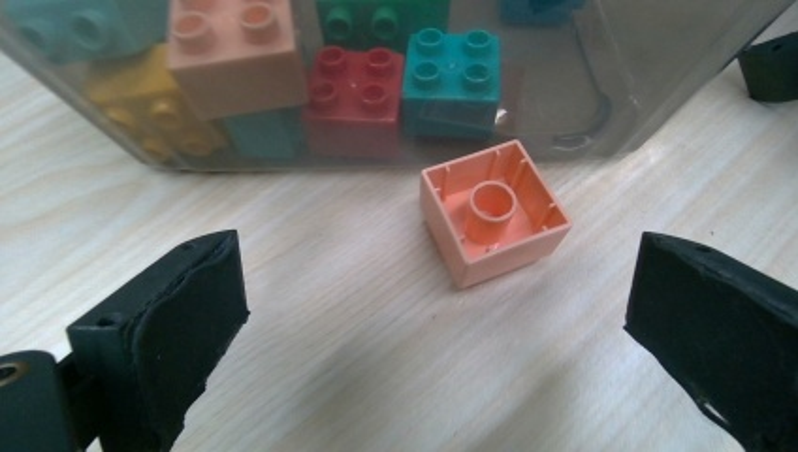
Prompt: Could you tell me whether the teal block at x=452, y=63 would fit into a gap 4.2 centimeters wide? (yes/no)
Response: Yes.

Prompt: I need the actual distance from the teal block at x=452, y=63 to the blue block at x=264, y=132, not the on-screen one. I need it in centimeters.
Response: Approx. 6.1 centimeters.

